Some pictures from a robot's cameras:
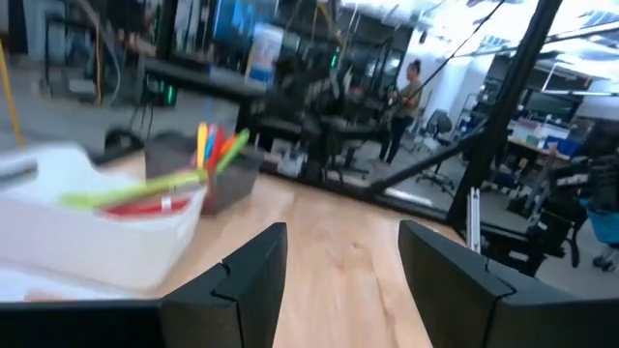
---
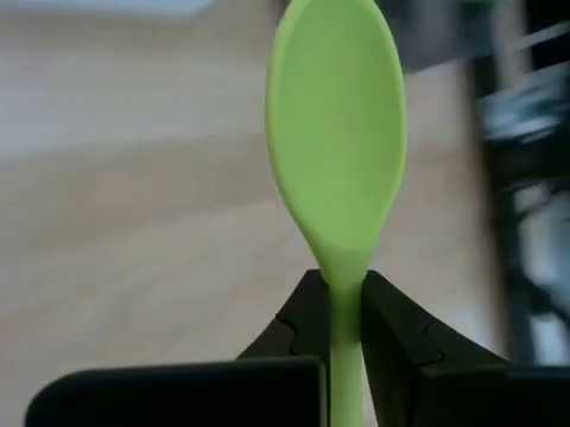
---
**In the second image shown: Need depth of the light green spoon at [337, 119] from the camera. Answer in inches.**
around 3.6 inches

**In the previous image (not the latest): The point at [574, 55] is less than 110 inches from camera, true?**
no

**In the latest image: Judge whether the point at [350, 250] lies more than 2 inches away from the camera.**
yes

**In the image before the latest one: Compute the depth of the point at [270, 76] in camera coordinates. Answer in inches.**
around 45.9 inches

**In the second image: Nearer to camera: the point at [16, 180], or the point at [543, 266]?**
the point at [16, 180]

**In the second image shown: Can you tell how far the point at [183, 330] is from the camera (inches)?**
around 8.7 inches

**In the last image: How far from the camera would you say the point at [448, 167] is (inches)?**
around 15.4 inches

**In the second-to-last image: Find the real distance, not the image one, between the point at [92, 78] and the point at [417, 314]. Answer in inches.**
around 191.8 inches

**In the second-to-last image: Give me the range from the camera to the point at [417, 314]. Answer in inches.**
around 15.6 inches

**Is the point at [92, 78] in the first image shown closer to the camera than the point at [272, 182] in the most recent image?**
no

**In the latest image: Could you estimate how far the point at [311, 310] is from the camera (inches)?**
around 3.1 inches

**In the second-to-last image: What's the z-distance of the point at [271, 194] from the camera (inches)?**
around 25.0 inches

